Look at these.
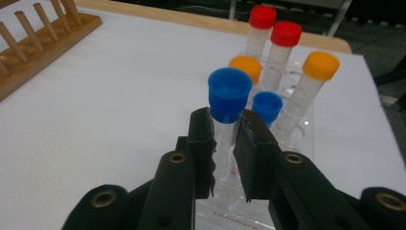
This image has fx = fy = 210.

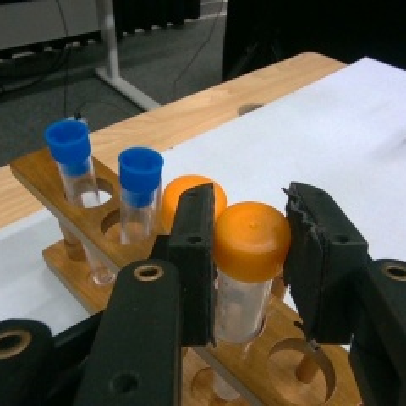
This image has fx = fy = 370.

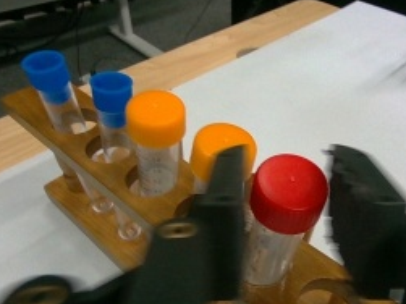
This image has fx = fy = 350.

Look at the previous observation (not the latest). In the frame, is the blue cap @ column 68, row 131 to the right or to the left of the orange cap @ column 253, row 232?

left

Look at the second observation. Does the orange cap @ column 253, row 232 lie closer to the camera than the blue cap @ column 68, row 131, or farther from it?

closer

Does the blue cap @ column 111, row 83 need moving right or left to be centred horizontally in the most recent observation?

right

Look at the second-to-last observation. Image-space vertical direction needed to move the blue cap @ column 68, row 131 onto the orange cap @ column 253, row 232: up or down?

down

